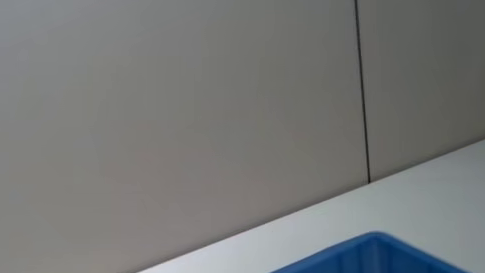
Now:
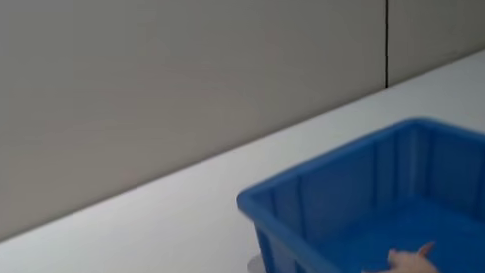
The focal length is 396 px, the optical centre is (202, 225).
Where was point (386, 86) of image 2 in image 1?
[369, 181]
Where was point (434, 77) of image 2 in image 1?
[413, 173]
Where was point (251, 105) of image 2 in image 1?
[244, 199]
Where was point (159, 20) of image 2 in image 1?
[162, 132]
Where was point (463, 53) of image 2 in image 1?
[440, 151]
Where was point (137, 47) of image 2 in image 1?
[142, 153]
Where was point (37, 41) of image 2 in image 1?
[57, 151]
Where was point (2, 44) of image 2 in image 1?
[28, 154]
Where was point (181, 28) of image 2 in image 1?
[181, 137]
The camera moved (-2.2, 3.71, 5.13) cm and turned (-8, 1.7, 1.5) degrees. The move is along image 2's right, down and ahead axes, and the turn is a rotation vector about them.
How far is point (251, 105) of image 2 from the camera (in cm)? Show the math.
Match in image 1: (244, 199)
Lens distortion: small
Without the rotation = (244, 199) rotated by (8, -1.7, -1.5) degrees = (231, 142)
Shift in y = 142 − 105 = 37 px
Pixels from centre = 142 − 225 = -83 px
Depth = (focal length × move down − pixels from centre × move ahead) / shift = (396 × 3.71 − (-83) × 5.13) / 37 = (1469.16 − (-425.79)) / 37 = 1894.95 / 37 = 51.2 cm
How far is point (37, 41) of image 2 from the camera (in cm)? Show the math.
Match in image 1: (57, 151)
Lens distortion: small
Without the rotation = (57, 151) rotated by (8, -1.7, -1.5) degrees = (35, 95)
Shift in y = 95 − 41 = 54 px
Pixels from centre = 95 − 225 = -130 px
Depth = (focal length × move down − pixels from centre × move ahead) / shift = (396 × 3.71 − (-130) × 5.13) / 54 = (1469.16 − (-666.9)) / 54 = 2136.06 / 54 = 39.6 cm
